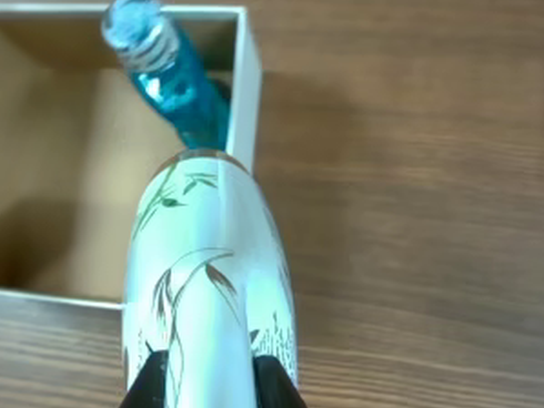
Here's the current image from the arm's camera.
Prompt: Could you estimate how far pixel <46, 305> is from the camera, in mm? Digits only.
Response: 436

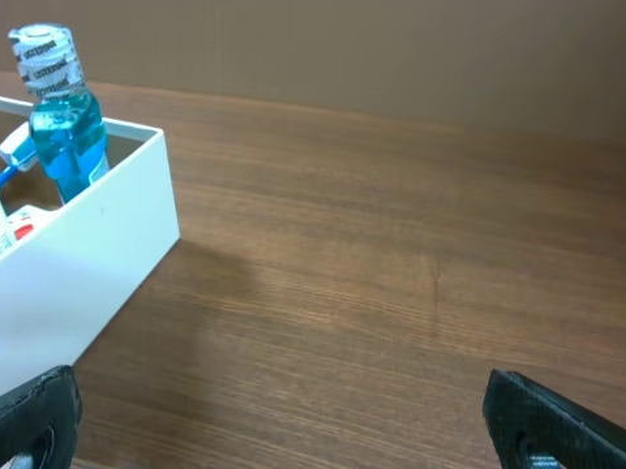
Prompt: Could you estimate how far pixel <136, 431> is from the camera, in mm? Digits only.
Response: 235

